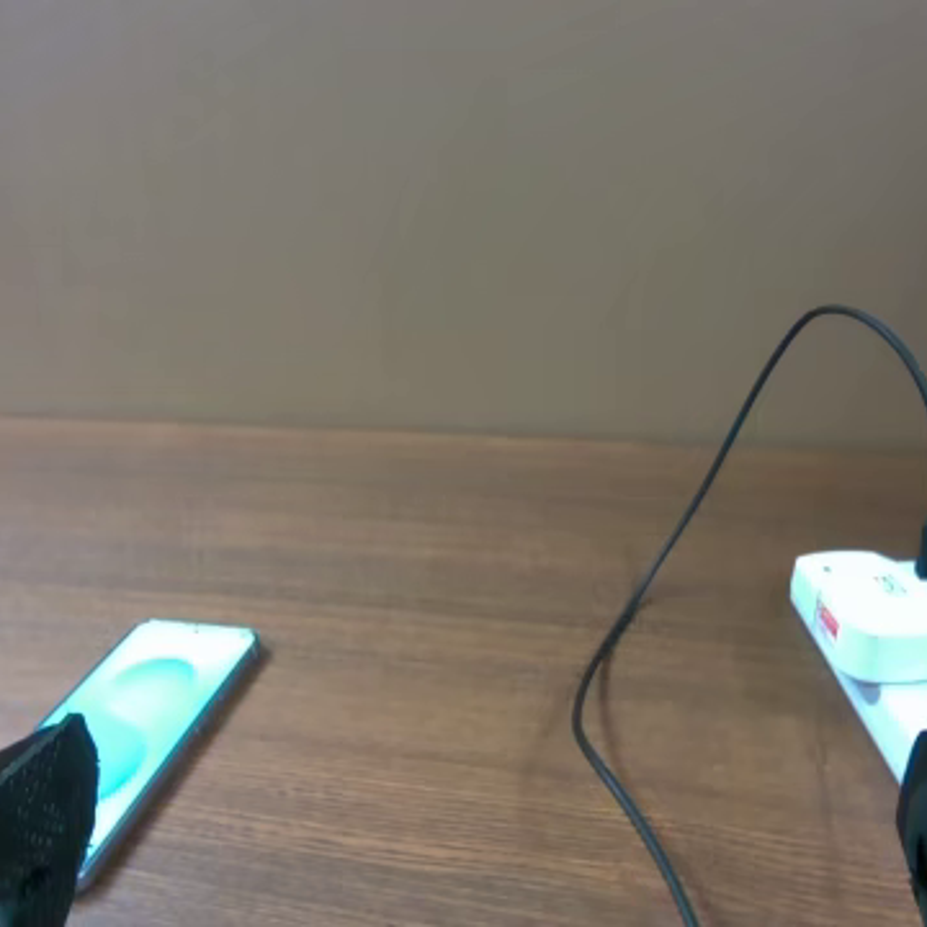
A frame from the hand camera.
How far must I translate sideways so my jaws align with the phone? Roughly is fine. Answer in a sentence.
The left-right offset of the phone with respect to the end effector is 6 in to the left.

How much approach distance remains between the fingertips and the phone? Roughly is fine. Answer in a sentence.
The approach depth from the fingertips to the phone is about 9 in.

